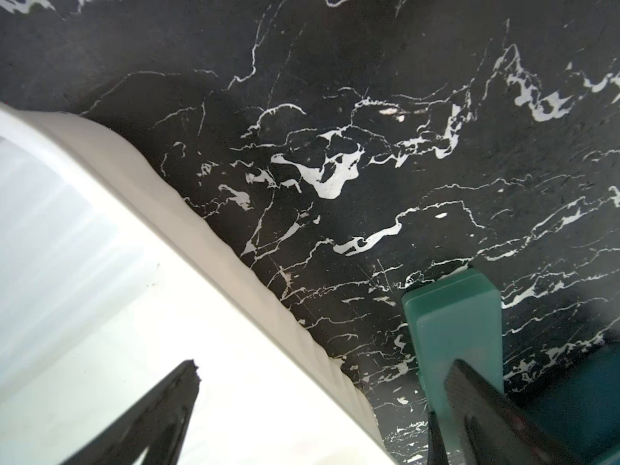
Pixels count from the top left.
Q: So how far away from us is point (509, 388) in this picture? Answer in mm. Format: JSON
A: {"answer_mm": 281}
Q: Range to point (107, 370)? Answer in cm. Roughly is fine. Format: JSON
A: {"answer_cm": 16}
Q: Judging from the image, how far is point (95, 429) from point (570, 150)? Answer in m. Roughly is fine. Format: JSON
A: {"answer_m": 0.36}
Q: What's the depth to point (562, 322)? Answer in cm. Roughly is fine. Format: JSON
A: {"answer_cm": 25}
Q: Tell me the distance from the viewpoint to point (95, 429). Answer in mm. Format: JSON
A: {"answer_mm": 174}
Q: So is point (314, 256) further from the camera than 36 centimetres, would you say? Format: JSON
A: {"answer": false}
